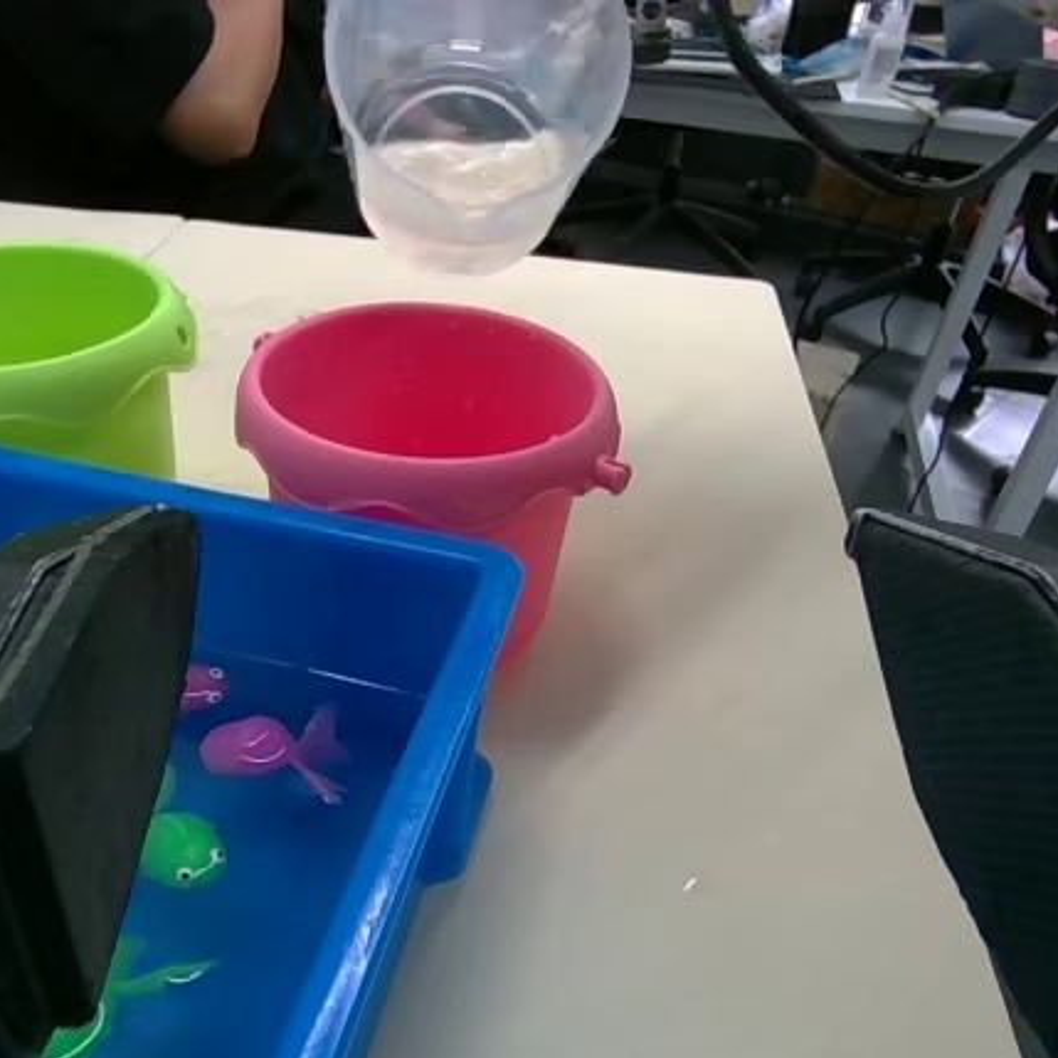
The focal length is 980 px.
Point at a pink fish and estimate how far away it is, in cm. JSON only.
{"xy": [255, 746], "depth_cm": 24.8}
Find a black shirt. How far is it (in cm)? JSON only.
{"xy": [67, 87], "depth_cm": 80.2}
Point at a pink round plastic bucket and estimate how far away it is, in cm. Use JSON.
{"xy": [462, 420], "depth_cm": 32.4}
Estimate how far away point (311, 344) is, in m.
0.30
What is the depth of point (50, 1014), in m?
0.07
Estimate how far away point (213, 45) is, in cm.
83.5
